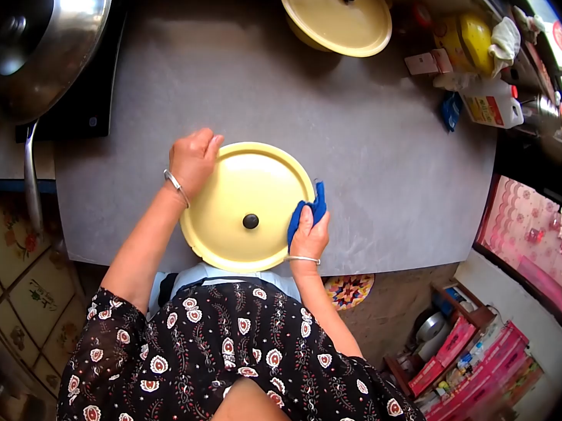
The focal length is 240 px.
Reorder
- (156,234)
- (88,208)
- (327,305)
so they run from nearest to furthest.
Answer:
1. (156,234)
2. (327,305)
3. (88,208)

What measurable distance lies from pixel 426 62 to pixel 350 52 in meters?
0.248

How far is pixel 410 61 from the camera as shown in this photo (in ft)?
1.514

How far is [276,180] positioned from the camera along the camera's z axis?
385 mm

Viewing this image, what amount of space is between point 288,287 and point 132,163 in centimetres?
41.0

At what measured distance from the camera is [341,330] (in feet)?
1.192

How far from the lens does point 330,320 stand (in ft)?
1.189

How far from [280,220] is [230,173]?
0.380 ft

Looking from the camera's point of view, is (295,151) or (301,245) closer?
(301,245)

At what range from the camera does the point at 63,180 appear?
1.234 feet

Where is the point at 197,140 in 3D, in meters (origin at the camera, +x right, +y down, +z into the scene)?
(-0.113, -0.098, 0.307)

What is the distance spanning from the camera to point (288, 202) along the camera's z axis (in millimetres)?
404

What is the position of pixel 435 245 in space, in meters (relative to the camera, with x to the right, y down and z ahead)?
(0.582, 0.126, 0.745)

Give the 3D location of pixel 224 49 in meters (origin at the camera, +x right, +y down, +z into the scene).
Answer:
(-0.101, -0.320, 0.384)

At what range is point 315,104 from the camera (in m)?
0.469

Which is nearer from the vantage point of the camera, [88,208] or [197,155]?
[197,155]

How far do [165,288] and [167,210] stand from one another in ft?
0.678

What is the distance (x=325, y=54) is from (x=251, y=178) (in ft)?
1.119

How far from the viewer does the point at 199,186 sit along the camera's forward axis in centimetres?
32.3

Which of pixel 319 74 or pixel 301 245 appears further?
pixel 319 74

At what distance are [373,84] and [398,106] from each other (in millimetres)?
95

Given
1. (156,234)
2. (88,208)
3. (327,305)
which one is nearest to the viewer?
(156,234)

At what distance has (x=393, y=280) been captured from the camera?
186.2 centimetres
